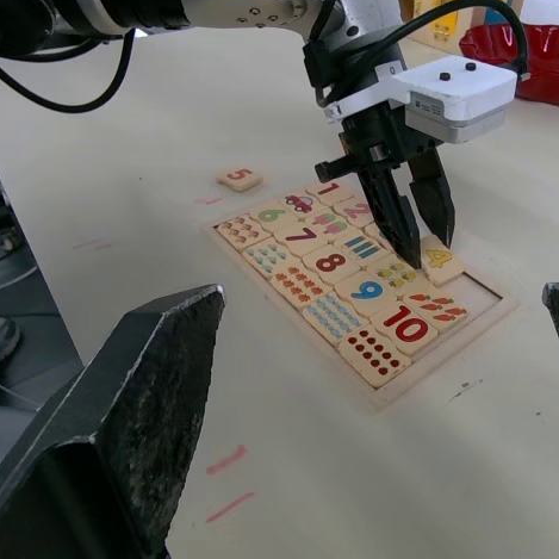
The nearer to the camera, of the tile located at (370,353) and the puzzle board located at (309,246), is the tile.
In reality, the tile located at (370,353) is 1.3 inches wide.
